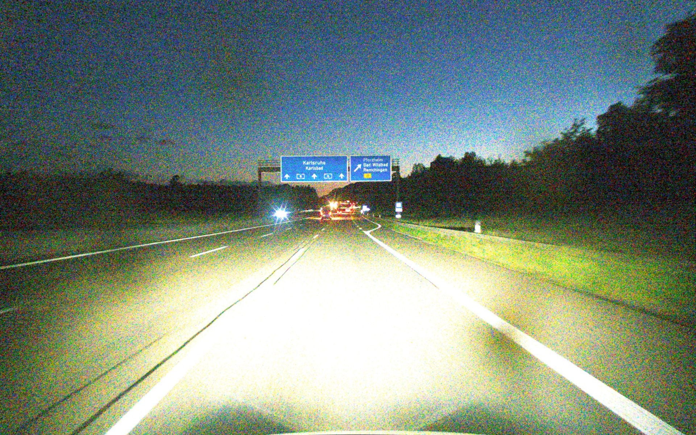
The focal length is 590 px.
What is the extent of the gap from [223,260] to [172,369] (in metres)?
12.5

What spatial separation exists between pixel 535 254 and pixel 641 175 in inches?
655

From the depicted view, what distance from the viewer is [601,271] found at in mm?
13713

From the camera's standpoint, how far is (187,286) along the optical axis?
11611mm

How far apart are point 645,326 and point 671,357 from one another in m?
1.92

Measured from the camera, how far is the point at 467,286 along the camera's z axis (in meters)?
12.3

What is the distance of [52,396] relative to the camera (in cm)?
472

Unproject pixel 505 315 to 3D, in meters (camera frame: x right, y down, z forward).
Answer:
(2.28, 1.46, 8.81)

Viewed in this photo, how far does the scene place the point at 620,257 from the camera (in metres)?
12.9

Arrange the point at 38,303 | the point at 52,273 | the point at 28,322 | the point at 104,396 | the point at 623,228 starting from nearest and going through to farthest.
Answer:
the point at 104,396 → the point at 28,322 → the point at 38,303 → the point at 52,273 → the point at 623,228

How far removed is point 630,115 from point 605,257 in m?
46.3

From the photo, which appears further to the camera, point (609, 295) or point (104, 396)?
point (609, 295)

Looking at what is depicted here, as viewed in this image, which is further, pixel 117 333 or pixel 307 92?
pixel 307 92

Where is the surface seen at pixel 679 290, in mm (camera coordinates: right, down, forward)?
(6023, 1352, 10826)

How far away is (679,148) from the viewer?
40018 millimetres

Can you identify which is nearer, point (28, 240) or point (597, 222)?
point (28, 240)

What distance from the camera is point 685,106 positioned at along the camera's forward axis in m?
45.7

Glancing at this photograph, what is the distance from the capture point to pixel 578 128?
56.2 m

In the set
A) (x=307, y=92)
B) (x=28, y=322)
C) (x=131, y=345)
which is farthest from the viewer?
(x=307, y=92)

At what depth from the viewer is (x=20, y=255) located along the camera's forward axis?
17.9 m

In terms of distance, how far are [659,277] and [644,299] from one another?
2.96 ft

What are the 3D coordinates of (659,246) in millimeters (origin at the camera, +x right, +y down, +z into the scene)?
(7134, 720, 13645)

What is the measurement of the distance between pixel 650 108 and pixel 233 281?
45.8 metres
